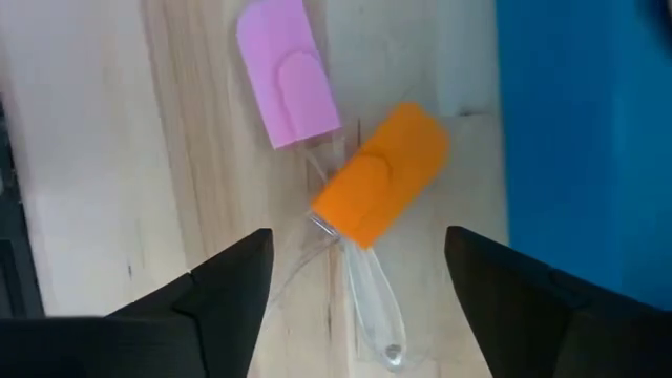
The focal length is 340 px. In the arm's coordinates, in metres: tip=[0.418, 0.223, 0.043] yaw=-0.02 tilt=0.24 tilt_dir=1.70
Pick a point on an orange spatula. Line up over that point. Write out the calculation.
Orange spatula: pixel (380, 189)
Going straight down, the gripper lands at: (363, 222)
Offset right in the picture ≈ 0.007 m
Offset up in the picture ≈ 0.014 m
Picture right, in the arm's axes = (cos(yaw), sin(yaw)) = (cos(-0.02), sin(-0.02)) = (1.000, -0.020)
Picture up, in the arm's axes = (-sin(yaw), cos(yaw)) = (0.020, 1.000)
Move = offset right × picture right + offset up × picture up = 0.007 × (1.000, -0.020) + 0.014 × (0.020, 1.000) = (0.007, 0.014) m
New position = tip + move = (0.418, 0.223) + (0.007, 0.014) = (0.425, 0.237) m
Distance to move = √(0.007² + 0.014²) = 0.016 m
Lined up before the move (within 0.02 m)? 0.016 < 0.02, so yes
